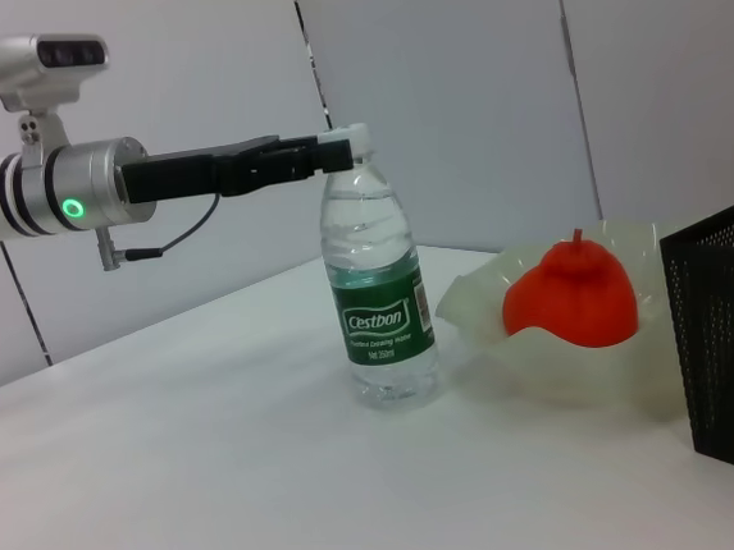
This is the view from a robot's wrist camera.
What distance is point (242, 476) from the camera at?
Answer: 48.9 cm
What distance is point (456, 51) from the camera at?
Answer: 74.6 cm
What distance is point (577, 266) from the camera at?
Answer: 50.0 cm
What distance is point (615, 113) from the camera at?
Answer: 61.8 cm
